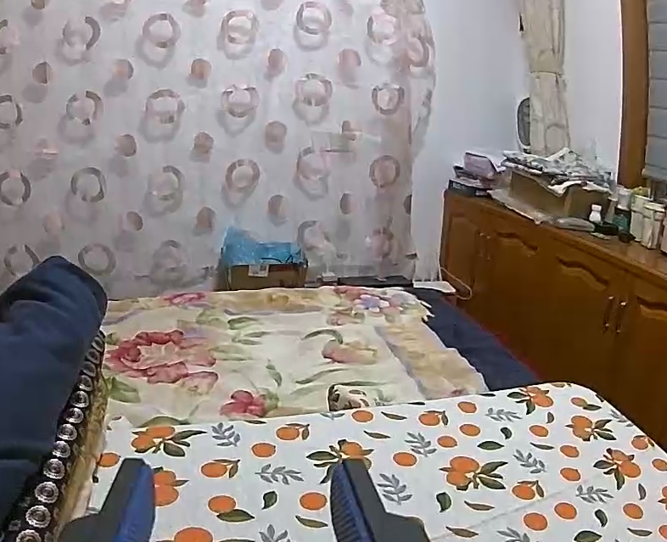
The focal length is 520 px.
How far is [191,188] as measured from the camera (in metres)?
2.083

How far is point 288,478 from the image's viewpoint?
396mm

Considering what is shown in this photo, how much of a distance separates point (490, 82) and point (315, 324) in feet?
5.529

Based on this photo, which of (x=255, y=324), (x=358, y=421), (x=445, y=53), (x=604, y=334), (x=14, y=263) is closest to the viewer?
(x=358, y=421)

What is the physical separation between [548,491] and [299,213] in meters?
1.935

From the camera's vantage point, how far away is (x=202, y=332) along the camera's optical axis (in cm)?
129.1

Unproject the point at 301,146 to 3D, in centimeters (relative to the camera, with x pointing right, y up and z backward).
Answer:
(-12.4, 53.3, -218.6)

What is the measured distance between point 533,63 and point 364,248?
1174 millimetres

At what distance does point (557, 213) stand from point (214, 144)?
1.366m

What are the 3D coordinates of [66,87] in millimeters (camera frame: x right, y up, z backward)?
(-1017, 765, -1792)

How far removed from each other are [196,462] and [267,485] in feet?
0.216

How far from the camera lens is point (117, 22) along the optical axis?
1794 millimetres

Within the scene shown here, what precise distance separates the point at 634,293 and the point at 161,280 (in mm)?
1803

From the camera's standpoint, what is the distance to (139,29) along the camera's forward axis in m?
1.834

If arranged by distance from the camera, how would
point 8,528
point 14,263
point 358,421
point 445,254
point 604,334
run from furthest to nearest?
point 445,254, point 14,263, point 604,334, point 358,421, point 8,528

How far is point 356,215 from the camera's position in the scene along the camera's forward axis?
2312 millimetres

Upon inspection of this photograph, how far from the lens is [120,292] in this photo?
2081 millimetres

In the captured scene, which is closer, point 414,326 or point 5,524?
point 5,524

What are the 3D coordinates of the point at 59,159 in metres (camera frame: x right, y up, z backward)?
(-1.070, 0.481, -1.856)

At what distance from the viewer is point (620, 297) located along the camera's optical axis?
4.790ft

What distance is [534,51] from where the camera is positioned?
207.5 cm

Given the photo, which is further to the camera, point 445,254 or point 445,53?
point 445,254

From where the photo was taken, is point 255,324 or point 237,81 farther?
point 237,81
